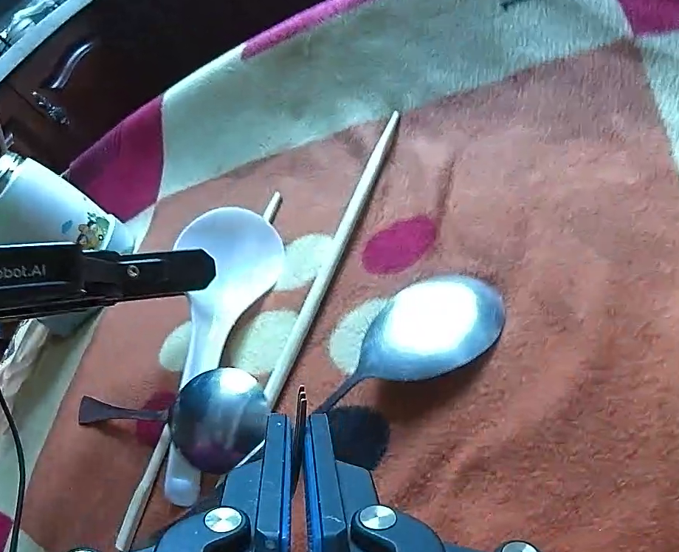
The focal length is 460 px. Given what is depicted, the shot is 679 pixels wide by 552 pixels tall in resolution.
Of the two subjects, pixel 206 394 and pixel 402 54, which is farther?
pixel 402 54

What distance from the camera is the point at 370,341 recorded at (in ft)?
0.51

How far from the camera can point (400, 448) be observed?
13.2 centimetres

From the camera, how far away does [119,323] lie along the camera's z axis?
0.890 feet

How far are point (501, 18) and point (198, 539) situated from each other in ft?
0.82

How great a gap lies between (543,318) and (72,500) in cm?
24.2

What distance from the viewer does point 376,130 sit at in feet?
0.77

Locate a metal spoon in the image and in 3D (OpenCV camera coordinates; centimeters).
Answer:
[438, 329], at (3.2, 1.7, 14.3)

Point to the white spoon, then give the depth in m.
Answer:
(231,262), 0.218 m

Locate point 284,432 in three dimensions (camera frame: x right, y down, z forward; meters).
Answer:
(-0.013, 0.039, 0.110)

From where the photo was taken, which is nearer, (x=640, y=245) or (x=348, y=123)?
(x=640, y=245)

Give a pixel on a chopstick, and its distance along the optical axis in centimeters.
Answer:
[334, 262], 19.5 centimeters

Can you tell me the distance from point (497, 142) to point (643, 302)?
9.9cm

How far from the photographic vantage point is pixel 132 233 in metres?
0.35

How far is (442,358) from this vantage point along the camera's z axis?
0.452 ft

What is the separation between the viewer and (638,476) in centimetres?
9.0

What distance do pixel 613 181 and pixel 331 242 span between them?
12.5 centimetres

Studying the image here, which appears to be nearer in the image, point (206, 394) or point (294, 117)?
point (206, 394)

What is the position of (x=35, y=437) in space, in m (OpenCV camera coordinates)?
(-0.212, 0.111, 0.253)

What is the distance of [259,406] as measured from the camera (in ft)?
0.49
